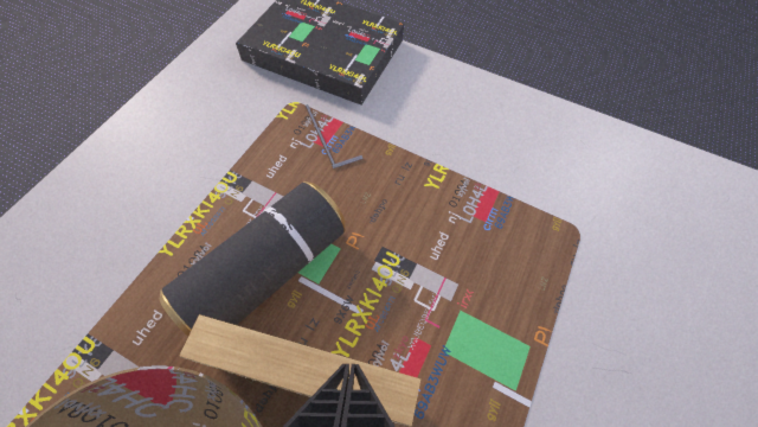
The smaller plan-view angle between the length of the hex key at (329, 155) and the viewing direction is 28°.
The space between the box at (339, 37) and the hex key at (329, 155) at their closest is 26 mm.
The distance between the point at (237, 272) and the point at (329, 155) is 150 mm.
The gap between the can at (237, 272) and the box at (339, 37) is 125 mm.
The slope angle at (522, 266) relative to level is 0°.
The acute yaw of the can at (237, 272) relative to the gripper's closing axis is 46°.
